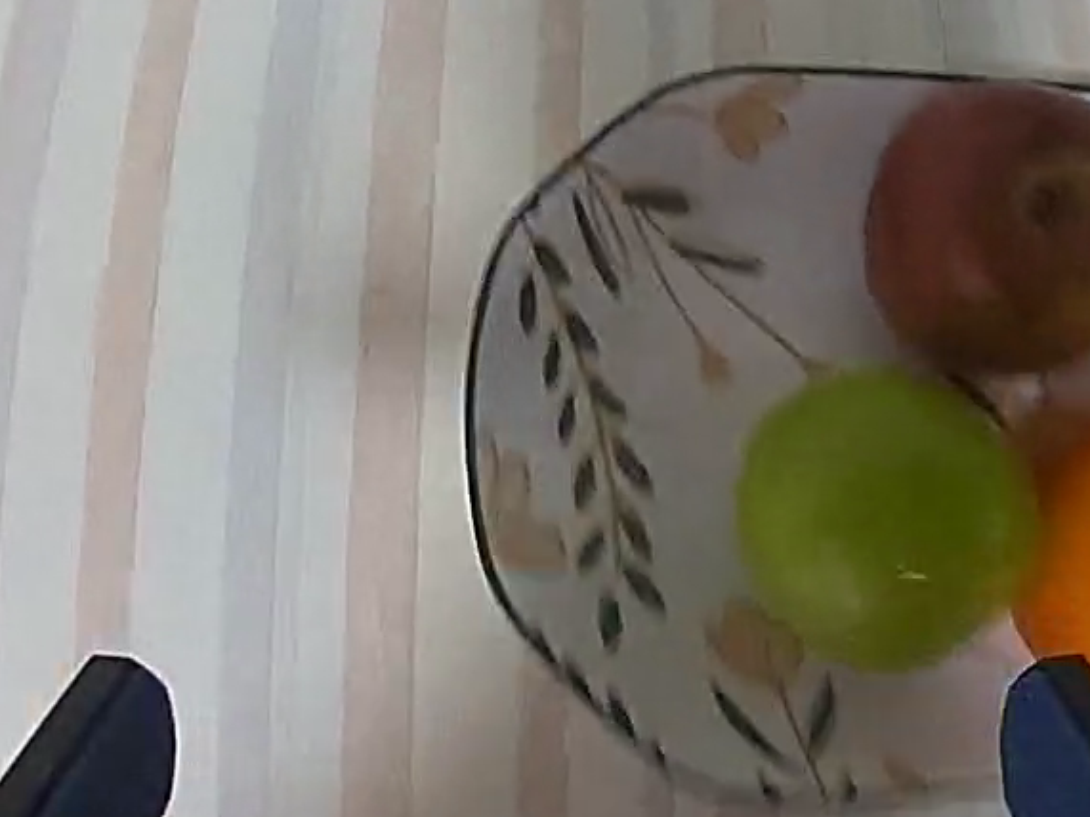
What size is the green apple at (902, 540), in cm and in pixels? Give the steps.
Physical size ~ 5.7 cm
Opposite edges: (785, 400), (976, 629)
Size in pixels = sqrt((976 - 785)**2 + (629 - 400)**2) = 298 px
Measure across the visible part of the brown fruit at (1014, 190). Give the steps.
Physical size ~ 5.7 cm
Opposite edges: (1014, 84), (1014, 371)
Size in pixels = 371 - 84 = 287 px
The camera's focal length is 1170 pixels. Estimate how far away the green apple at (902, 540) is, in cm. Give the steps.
Distance = focal length * physical size / size in pixels = 1170 * 5.7 / 298 = 22.4 cm
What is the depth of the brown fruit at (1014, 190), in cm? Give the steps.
Distance = focal length * physical size / size in pixels = 1170 * 5.7 / 287 = 23.2 cm
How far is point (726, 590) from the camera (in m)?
0.246
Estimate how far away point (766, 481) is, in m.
0.217
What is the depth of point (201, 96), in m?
0.275
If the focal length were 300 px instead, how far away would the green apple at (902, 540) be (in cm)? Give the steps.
Distance = focal length * physical size / size in pixels = 300 * 5.7 / 298 = 5.7 cm
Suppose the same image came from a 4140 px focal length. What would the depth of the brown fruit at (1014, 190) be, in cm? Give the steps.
Distance = focal length * physical size / size in pixels = 4140 * 5.7 / 287 = 82.2 cm
